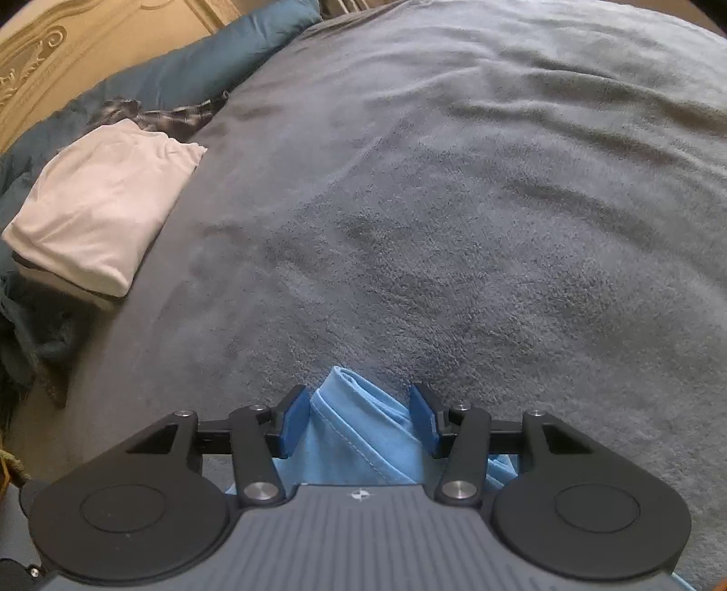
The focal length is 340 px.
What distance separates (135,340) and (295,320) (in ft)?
0.74

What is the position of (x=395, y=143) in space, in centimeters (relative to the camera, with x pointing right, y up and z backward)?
(2.7, 14.2, -25.9)

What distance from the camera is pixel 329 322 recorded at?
198 mm

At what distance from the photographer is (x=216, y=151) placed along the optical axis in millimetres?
452

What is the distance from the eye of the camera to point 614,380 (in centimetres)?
12.1

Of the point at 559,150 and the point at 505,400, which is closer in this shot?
the point at 505,400

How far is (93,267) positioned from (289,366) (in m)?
0.34

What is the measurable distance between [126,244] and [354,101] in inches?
13.18

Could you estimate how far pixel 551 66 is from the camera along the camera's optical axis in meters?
0.23

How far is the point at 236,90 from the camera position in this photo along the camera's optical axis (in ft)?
2.02

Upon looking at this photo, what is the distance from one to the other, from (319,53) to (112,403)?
66.9 centimetres

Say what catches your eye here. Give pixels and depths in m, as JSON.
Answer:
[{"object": "folded white garment", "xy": [100, 213], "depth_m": 0.349}, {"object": "plaid cloth", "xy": [172, 113], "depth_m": 0.543}, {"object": "teal pillow", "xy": [204, 68], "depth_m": 0.595}]

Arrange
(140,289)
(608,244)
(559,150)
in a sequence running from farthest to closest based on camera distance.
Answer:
1. (140,289)
2. (559,150)
3. (608,244)

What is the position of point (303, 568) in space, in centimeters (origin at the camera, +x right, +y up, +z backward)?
(-0.9, -3.8, -3.9)

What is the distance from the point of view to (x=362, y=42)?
0.46m

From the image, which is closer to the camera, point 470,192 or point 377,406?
point 377,406

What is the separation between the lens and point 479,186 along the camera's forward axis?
20.3cm

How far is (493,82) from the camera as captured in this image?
0.25m
